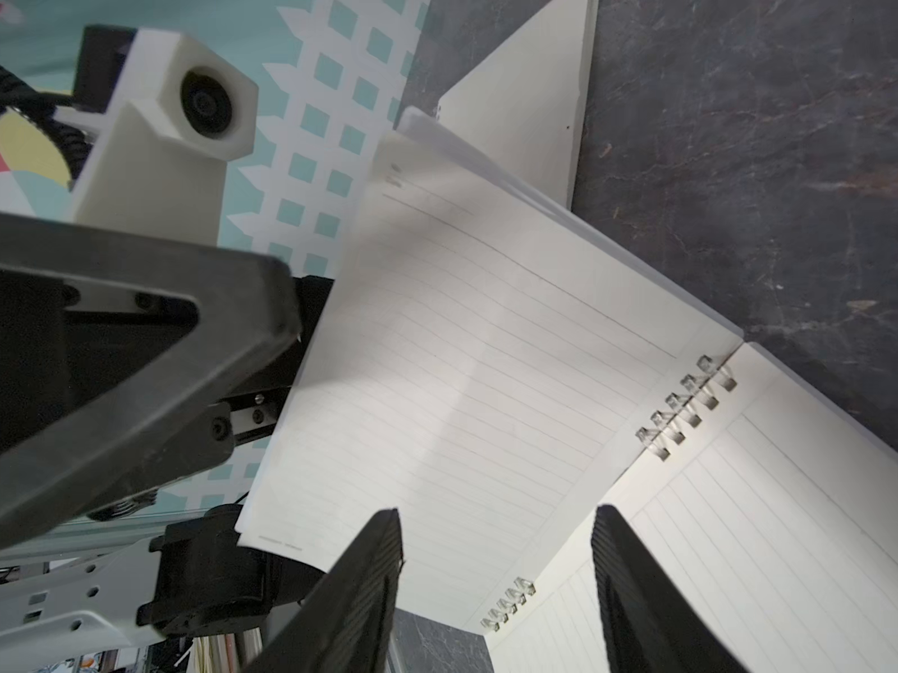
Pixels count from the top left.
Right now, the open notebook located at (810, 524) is 4.4 inches from the gripper tips.
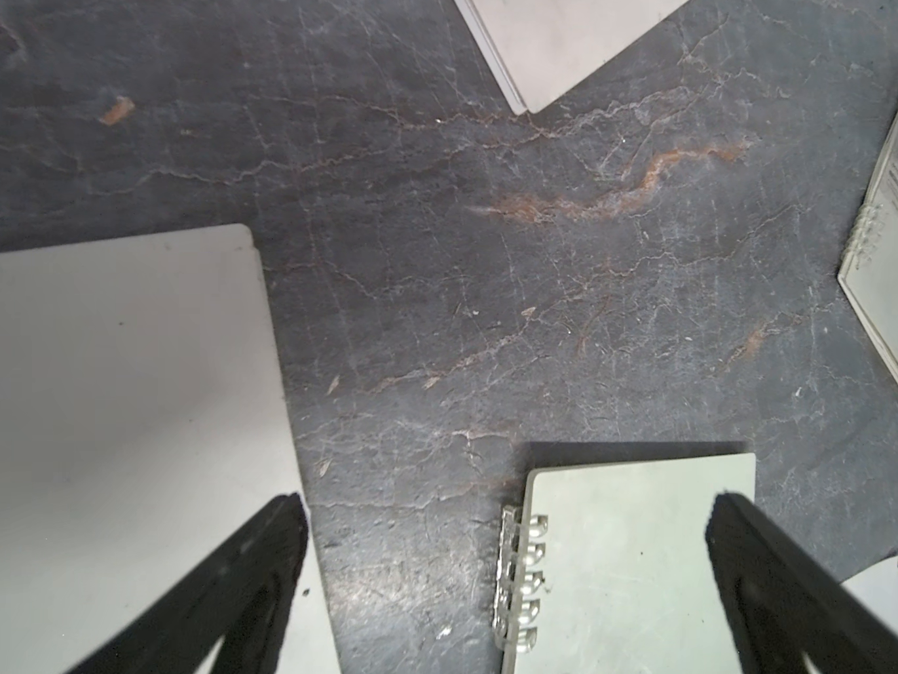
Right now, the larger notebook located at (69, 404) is 4.3 inches from the gripper tips.
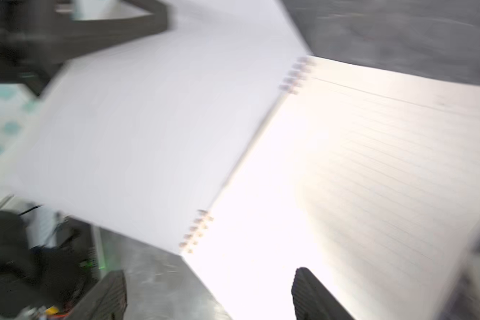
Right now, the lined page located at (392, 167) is 7.6 inches from the gripper tips.
